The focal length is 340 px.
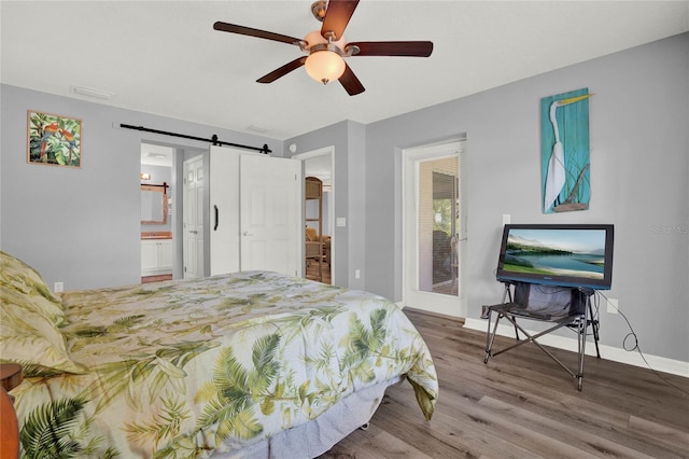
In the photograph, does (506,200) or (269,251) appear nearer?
(506,200)

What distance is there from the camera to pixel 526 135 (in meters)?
3.19

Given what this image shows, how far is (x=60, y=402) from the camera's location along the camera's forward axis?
0.93 metres

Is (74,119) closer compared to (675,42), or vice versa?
(675,42)

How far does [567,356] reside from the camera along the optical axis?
2.81m

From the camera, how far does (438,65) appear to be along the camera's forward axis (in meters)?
2.95

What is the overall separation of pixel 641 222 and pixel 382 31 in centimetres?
243

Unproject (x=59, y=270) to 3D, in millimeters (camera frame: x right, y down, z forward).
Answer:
(-3002, 437, 3586)

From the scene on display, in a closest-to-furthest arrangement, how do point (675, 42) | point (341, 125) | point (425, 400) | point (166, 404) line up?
point (166, 404), point (425, 400), point (675, 42), point (341, 125)

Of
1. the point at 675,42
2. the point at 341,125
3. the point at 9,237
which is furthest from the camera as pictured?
the point at 341,125

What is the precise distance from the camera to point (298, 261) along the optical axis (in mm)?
5266

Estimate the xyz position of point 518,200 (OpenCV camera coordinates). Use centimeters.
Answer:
(166, -27, 325)

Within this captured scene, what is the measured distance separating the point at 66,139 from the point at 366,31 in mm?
3373

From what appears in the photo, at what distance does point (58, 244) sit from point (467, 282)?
14.3 ft

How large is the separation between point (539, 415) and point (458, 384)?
0.51 metres

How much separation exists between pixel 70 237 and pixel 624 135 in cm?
531

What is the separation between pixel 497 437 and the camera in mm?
1724

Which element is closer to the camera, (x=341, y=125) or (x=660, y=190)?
(x=660, y=190)

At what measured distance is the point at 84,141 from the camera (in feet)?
12.2

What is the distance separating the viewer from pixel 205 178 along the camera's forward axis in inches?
191

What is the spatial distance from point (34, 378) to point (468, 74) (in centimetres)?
348

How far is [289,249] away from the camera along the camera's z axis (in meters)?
5.14

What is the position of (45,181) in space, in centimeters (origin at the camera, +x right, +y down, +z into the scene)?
(-310, -50, 352)
